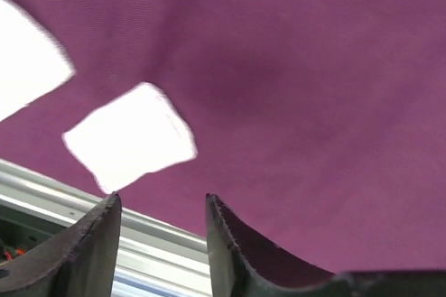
**Question:** What's the horizontal offset of the maroon cloth at (295, 58) from the tool tip in this view?
a) left 5.6 centimetres
b) right 5.6 centimetres
**Answer:** b)

